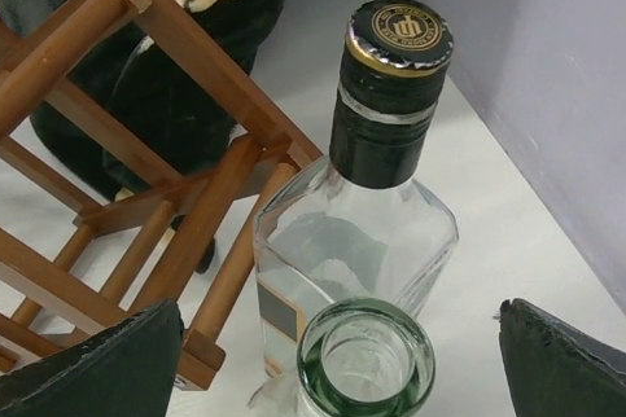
Measured at the fingertips, my distance to the bottle at <357, 231> is 2.0 inches.
